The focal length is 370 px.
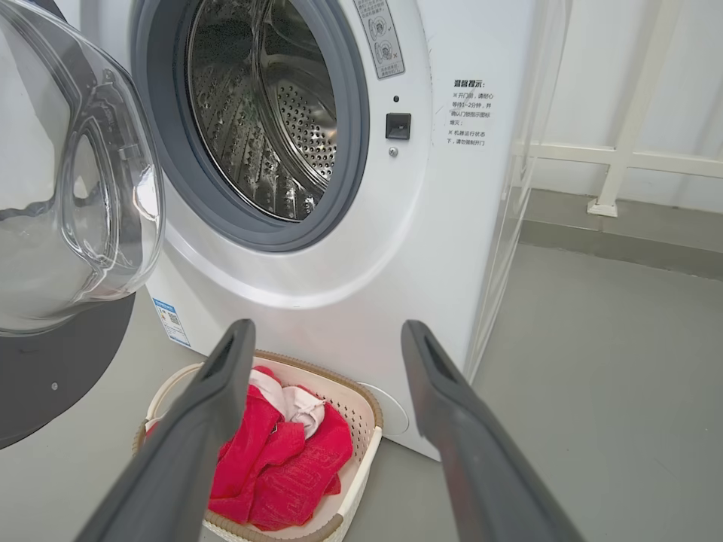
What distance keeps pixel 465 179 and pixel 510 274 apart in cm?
72.3

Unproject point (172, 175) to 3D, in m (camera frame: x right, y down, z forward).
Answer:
(-0.276, -0.141, 0.510)

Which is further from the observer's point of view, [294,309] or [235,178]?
[235,178]

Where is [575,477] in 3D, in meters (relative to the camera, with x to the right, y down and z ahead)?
(0.305, 0.295, 0.560)

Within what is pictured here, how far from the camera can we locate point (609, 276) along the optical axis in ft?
3.16

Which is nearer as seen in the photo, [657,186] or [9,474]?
[9,474]

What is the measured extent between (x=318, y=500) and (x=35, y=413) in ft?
1.10

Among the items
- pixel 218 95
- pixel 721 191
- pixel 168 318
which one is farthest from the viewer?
pixel 721 191

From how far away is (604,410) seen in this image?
0.66 metres

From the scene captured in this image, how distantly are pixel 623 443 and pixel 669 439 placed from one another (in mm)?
75

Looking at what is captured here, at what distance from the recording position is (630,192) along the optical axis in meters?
1.14

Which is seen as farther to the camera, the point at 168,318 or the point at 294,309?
the point at 168,318

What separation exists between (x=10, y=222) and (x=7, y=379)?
134 millimetres

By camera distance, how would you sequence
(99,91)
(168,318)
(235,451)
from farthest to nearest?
(168,318), (235,451), (99,91)

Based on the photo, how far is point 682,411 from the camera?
65.3cm

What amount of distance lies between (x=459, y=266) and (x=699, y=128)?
1023 millimetres

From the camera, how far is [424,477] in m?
0.55

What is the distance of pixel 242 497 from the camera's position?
45.0 centimetres

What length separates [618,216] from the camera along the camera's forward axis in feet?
3.53

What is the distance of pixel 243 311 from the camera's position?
573mm

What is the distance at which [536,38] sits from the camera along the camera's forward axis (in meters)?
0.27

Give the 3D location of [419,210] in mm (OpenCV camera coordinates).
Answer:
(53, -57, 354)

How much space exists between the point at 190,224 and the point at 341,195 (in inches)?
11.30
